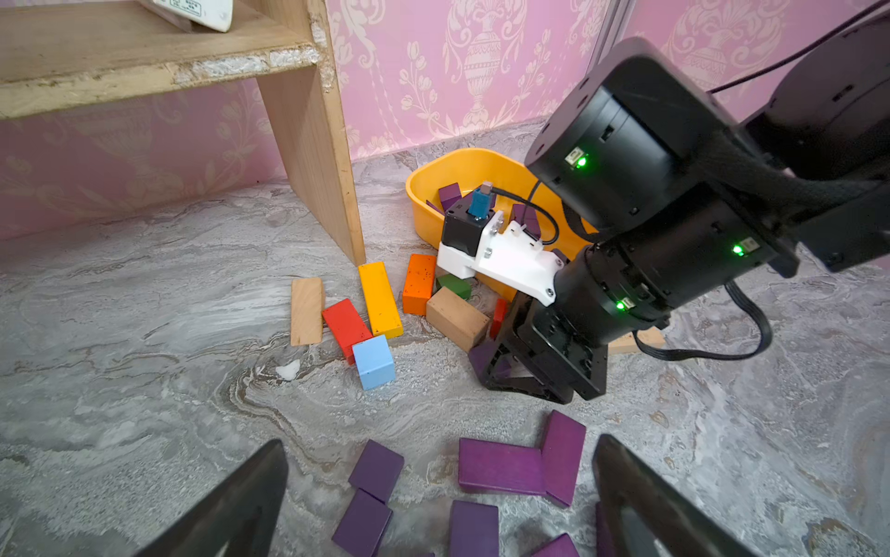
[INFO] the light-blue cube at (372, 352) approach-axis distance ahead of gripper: 152mm
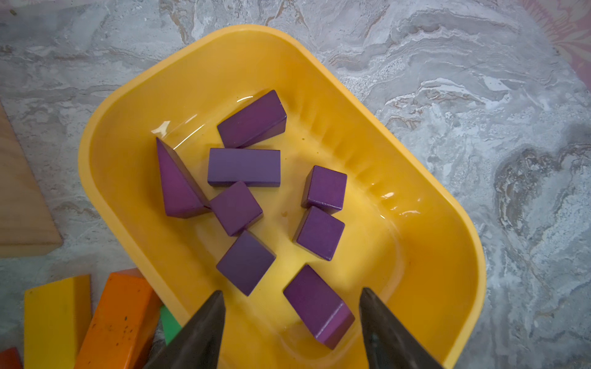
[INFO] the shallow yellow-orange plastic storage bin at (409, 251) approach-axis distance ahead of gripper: 73mm
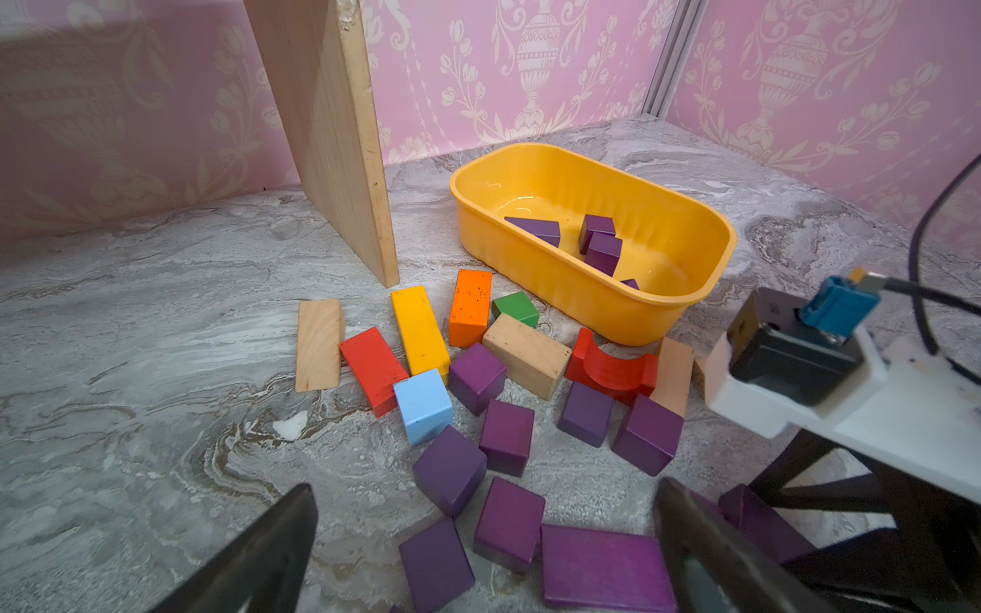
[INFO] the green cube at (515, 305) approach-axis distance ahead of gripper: 199mm
